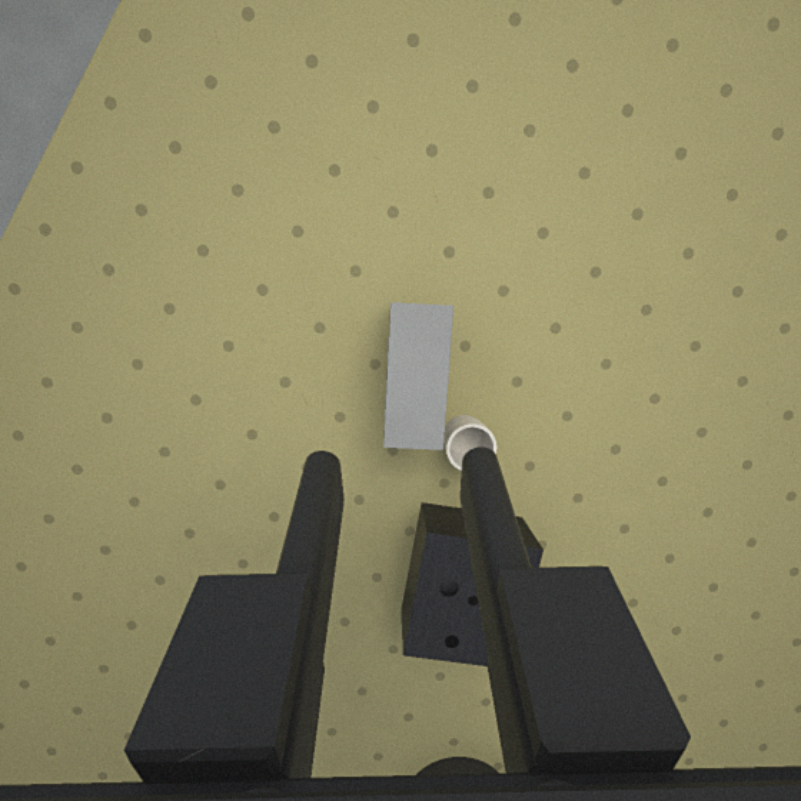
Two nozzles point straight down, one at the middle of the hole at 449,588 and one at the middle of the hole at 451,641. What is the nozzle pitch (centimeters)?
4.0 cm
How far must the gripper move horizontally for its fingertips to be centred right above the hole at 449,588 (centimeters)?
14.0 cm
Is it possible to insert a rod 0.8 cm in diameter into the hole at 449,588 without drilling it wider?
Yes
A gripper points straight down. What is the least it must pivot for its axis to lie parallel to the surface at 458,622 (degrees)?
90°
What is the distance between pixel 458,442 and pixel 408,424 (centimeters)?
8.0 cm
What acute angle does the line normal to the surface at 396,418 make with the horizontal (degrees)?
90°
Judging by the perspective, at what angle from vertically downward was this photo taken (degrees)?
11°
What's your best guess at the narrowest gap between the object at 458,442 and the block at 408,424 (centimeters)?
0.8 cm
